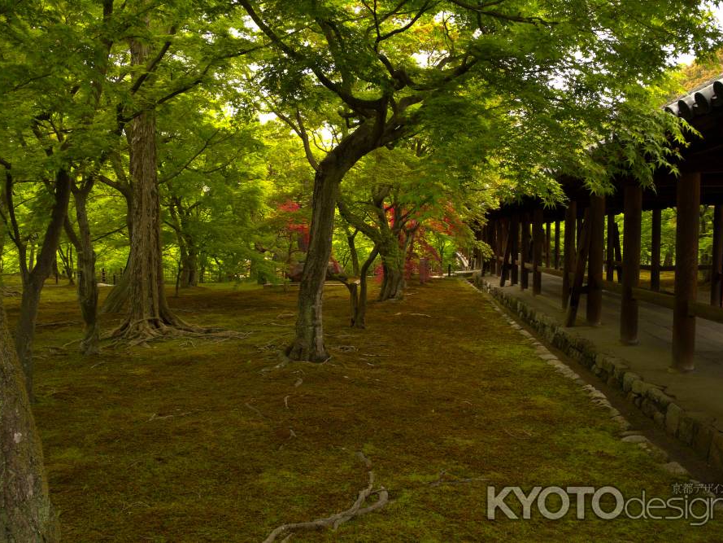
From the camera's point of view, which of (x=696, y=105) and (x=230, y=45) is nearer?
(x=696, y=105)

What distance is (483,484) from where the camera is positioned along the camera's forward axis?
183 inches

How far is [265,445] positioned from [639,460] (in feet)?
11.6

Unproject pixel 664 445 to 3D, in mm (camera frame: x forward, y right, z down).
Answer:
(5535, 2983, 1713)

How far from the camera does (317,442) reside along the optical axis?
18.5ft

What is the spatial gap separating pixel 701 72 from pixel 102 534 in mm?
36495

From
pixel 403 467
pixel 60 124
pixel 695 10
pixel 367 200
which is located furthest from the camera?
pixel 367 200

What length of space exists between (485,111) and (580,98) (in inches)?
47.4

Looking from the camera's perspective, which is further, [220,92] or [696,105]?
[220,92]

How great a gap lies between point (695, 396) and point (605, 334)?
4.18m

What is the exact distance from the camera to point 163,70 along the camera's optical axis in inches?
384

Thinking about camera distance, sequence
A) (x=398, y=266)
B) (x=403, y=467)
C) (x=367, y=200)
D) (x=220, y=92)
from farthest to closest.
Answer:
1. (x=367, y=200)
2. (x=398, y=266)
3. (x=220, y=92)
4. (x=403, y=467)

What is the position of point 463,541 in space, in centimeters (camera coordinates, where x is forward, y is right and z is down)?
(375, 69, 182)

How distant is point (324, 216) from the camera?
8955 mm

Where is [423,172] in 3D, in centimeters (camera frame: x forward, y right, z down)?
(1246, 138, -223)

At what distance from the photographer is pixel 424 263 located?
26.1 m

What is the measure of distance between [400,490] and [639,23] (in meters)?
5.81

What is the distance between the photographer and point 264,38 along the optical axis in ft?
30.8

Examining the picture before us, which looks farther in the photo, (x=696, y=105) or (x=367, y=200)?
(x=367, y=200)

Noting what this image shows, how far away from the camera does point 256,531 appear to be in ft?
12.6

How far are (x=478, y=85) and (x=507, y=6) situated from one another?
1383mm

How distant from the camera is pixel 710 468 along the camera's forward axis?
16.2ft

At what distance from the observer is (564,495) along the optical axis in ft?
14.7
